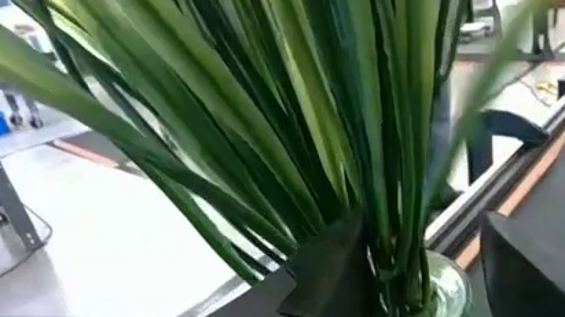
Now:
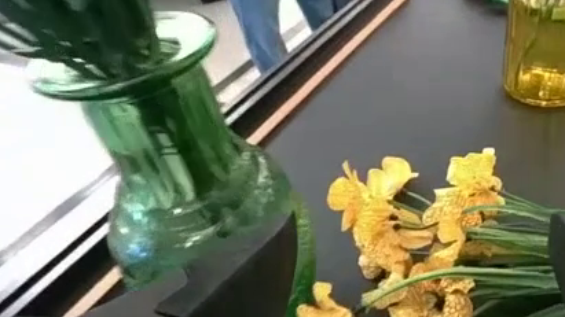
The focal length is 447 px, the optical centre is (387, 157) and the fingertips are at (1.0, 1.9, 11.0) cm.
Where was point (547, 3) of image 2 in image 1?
out of view
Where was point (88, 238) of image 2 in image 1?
out of view
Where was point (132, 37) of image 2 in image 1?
[415, 286]
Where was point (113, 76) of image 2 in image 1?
out of view
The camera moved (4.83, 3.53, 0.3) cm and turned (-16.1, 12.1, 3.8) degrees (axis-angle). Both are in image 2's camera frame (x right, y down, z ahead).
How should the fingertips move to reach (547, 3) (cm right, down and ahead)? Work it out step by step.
In image 1: out of view, so can't triangulate
Depth ≈ 27.9 cm
Right of the camera = (x − centre x) × depth / focal length = (547 − 387) × 27.9 / 447 = 10.0 cm
Down from the camera = (y − centre y) × depth / focal length = (3 − 157) × 27.9 / 447 = -9.6 cm
From the fingertips = (right, down, depth) − fingertips = (10.0, -9.6, 27.9) − (1.0, 1.9, 11.0) = (9.0, -11.5, 16.9) cm
Is that point where the fingertips would close? no
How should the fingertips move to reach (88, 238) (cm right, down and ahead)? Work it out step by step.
In image 1: out of view, so can't triangulate
Depth ≈ 23.8 cm
Right of the camera ≈ -16.1 cm
Down from the camera ≈ 4.3 cm
From the fingertips = (right, down, depth) − fingertips = (-16.1, 4.3, 23.8) − (1.0, 1.9, 11.0) = (-17.1, 2.4, 12.8) cm
Is that point where the fingertips would close? no
